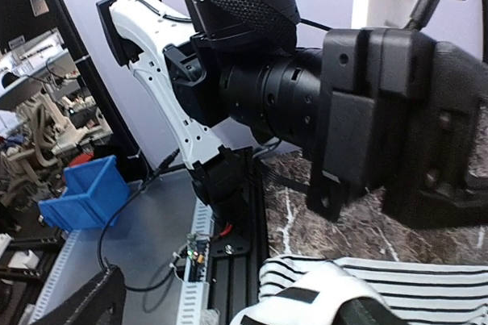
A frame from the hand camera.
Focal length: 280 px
In the wrist camera frame, the gripper points at the striped garment located at [429, 305] by going down.
In the photo, the striped garment located at [429, 305] is found to the right of the gripper.
The distance between the camera and the striped garment located at [429, 305] comes out to 241 mm.
